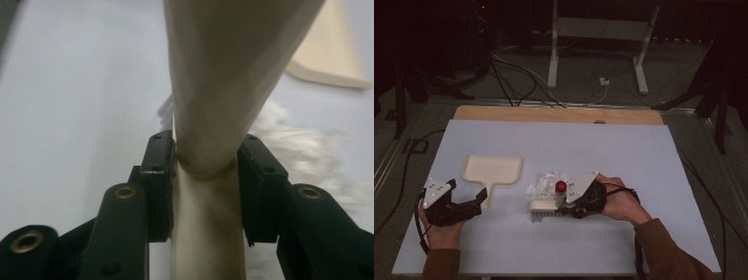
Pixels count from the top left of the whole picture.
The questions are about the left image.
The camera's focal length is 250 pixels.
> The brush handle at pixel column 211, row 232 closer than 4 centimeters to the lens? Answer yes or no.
No
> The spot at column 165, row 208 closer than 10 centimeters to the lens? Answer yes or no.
Yes
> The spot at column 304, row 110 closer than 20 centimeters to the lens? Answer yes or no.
No
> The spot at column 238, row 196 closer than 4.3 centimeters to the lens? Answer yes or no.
No
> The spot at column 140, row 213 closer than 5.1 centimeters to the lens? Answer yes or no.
No
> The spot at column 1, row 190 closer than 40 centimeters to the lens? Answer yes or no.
Yes
